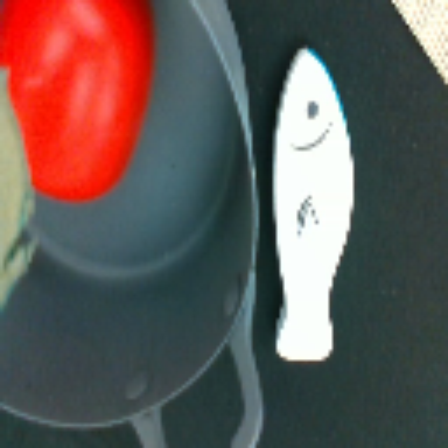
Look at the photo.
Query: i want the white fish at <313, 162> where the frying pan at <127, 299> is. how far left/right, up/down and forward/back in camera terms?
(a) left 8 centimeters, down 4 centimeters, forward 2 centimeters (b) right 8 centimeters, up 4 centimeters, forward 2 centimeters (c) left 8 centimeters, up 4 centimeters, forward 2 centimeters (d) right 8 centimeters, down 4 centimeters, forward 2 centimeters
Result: (a)
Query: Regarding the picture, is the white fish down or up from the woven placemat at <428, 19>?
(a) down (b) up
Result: (a)
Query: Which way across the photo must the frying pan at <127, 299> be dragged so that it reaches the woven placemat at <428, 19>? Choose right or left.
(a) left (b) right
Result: (b)
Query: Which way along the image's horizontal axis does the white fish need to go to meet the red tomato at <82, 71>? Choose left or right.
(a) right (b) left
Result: (b)
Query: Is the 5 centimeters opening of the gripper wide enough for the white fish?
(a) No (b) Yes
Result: (b)
